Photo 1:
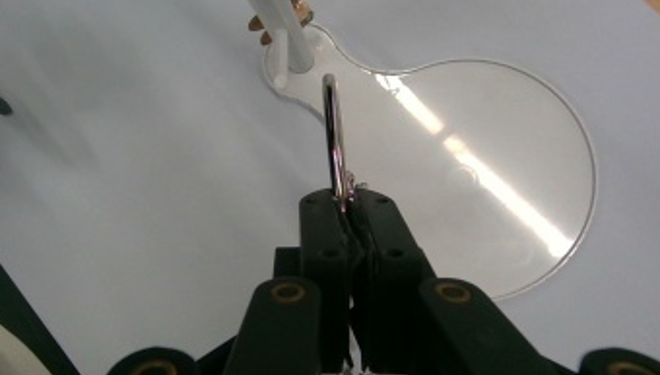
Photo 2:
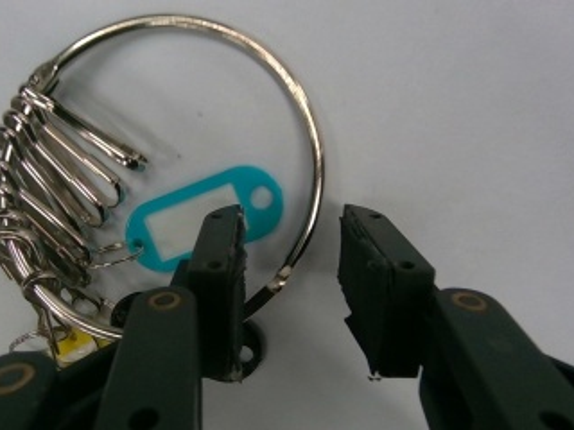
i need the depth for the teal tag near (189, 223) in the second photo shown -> Relative to the camera, the teal tag near (189, 223) in the second photo shown sits at a depth of 11.5 cm.
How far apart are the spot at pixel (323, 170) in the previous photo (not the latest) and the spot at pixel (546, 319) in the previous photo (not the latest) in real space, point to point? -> Measured point to point, the spot at pixel (323, 170) in the previous photo (not the latest) and the spot at pixel (546, 319) in the previous photo (not the latest) are 18.8 cm apart.
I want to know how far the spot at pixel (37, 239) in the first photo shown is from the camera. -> The camera depth at the spot at pixel (37, 239) in the first photo shown is 35.1 cm.
